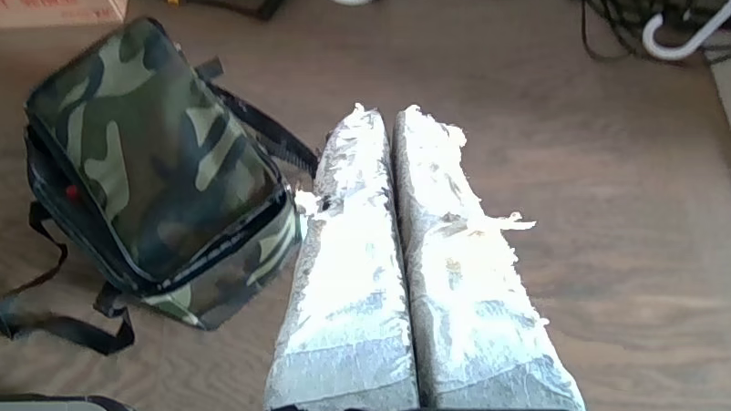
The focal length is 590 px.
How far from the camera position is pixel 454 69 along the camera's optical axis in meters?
0.870

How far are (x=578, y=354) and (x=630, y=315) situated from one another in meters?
0.080

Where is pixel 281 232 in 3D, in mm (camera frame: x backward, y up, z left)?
(-647, -30, 94)

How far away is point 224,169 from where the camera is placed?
0.619 meters

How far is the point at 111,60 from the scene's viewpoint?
677mm

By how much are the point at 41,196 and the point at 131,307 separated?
18.8cm

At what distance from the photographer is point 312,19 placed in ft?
2.995

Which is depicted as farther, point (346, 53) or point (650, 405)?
point (346, 53)

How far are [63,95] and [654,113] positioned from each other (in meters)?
0.772

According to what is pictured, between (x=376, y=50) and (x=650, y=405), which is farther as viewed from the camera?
(x=376, y=50)

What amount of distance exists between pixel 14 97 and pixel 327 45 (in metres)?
0.491

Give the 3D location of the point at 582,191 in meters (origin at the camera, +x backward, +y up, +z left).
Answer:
(-0.787, 0.018, -0.284)

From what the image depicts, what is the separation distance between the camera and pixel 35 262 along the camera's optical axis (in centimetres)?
76.9

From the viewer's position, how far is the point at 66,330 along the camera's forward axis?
2.383ft

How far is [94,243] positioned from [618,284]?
60.9 centimetres

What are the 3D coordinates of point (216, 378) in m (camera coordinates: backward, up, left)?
(-0.709, -0.207, 0.180)

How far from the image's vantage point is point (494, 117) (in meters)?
0.836

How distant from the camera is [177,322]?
73.4cm

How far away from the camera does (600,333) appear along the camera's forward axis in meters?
0.715

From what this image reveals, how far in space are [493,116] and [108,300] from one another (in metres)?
0.553

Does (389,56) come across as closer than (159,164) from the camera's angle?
No
